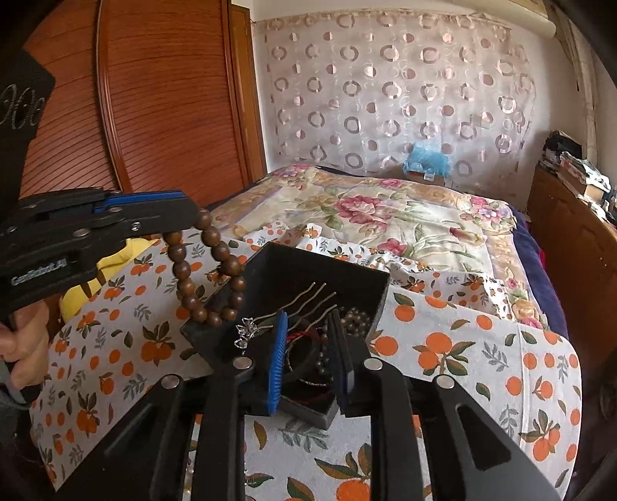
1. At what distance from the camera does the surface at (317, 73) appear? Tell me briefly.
The surface at (317, 73) appears at a camera distance of 1520mm.
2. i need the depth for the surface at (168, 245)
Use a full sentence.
Along the camera's viewing axis, the surface at (168, 245) is 126mm out.
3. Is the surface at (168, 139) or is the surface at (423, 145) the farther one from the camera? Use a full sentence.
Measured from the camera, the farther of the surface at (168, 139) and the surface at (423, 145) is the surface at (423, 145).
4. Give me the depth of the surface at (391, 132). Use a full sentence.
In camera coordinates, the surface at (391, 132) has a depth of 1627mm.
